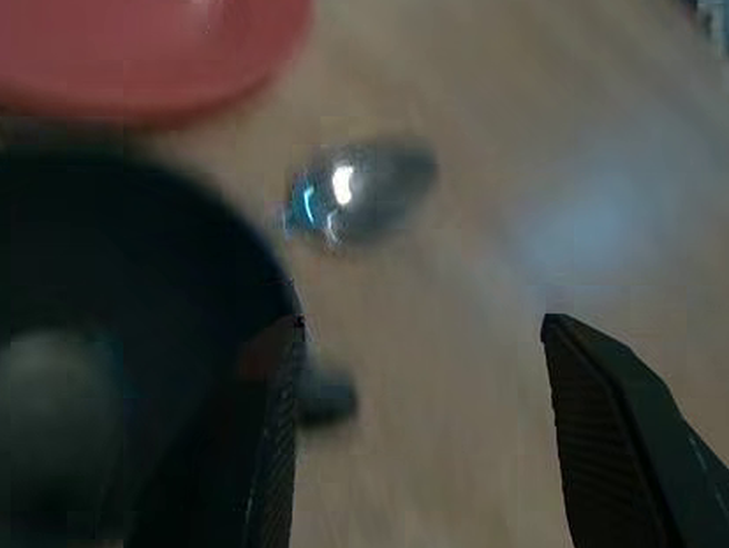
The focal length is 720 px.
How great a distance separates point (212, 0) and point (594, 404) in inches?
10.13

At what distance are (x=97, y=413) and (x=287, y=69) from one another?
0.564ft

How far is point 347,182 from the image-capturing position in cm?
27.2

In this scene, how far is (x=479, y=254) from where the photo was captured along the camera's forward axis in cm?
28.8

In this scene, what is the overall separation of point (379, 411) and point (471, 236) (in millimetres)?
93

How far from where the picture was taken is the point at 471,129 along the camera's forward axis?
0.335m

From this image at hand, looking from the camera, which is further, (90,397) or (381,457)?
(381,457)

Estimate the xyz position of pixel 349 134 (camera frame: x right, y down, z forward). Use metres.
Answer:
(-0.006, -0.057, 0.290)

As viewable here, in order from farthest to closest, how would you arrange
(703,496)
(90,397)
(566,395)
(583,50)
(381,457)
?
(583,50)
(381,457)
(90,397)
(566,395)
(703,496)

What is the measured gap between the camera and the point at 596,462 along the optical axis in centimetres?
8.6

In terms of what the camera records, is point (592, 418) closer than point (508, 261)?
Yes

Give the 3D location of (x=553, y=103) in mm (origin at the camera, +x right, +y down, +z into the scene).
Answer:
(102, -93, 386)

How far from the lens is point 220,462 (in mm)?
74

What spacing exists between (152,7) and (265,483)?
247 mm

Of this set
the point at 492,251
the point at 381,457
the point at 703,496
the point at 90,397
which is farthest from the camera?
the point at 492,251

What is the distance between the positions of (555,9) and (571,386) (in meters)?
0.412

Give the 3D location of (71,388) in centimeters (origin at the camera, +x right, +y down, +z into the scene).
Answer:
(-7.1, 2.7, 17.1)

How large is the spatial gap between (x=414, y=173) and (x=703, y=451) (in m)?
0.228

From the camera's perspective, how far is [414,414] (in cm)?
23.6

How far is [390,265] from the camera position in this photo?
0.262 metres

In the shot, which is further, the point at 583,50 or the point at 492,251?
the point at 583,50

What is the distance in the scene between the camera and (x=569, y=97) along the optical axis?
39.8cm

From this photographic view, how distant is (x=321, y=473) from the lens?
21.2 centimetres
